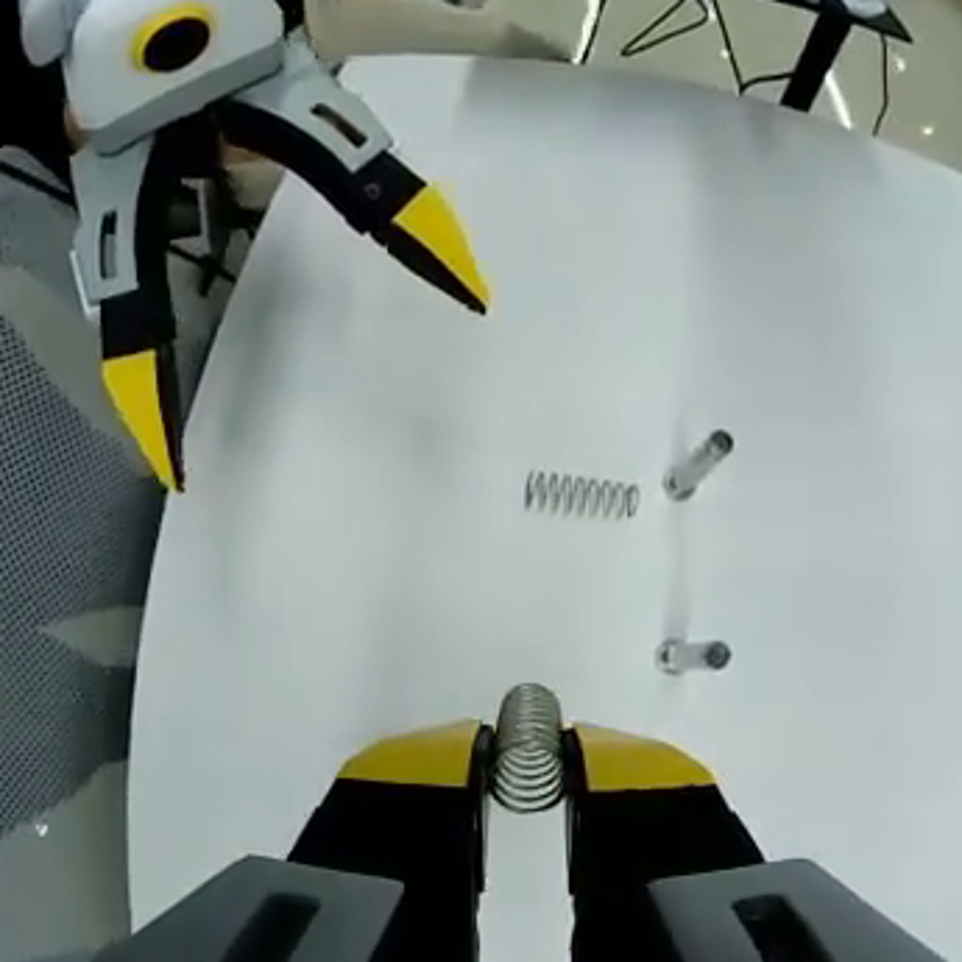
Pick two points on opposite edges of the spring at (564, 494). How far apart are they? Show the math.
Physical size: about 5.5 cm
Edge pixels: (524, 488), (637, 506)
Size in pixels = sqrt((637 - 524)^2 + (506 - 488)^2) = 114 px
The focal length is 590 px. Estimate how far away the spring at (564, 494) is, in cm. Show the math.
Distance = focal length * physical size / size in pixels = 590 * 5.5 / 114 = 28.5 cm
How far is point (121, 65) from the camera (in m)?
0.12
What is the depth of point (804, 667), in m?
0.26
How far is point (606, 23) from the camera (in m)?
1.55
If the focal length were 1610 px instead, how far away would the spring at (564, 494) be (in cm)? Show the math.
Distance = focal length * physical size / size in pixels = 1610 * 5.5 / 114 = 77.7 cm
